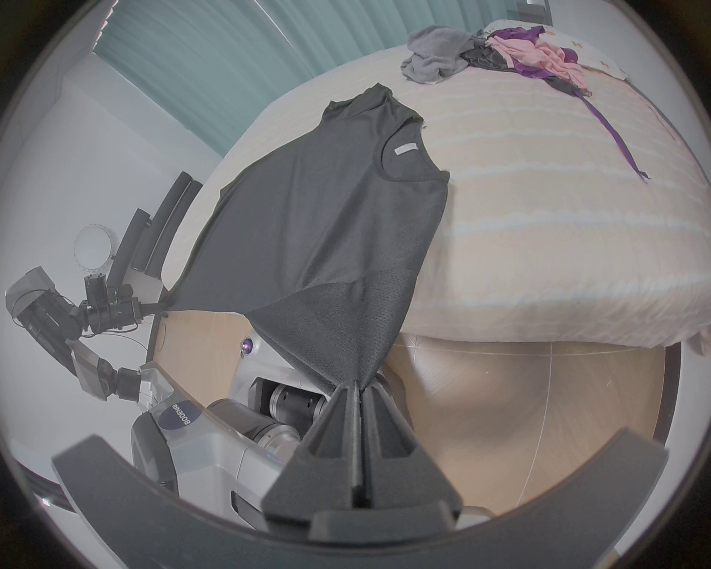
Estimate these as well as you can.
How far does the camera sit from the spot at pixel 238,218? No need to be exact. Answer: ~39 centimetres
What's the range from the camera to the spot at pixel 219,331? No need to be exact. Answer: ~102 centimetres
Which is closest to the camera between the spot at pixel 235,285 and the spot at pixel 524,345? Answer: the spot at pixel 235,285
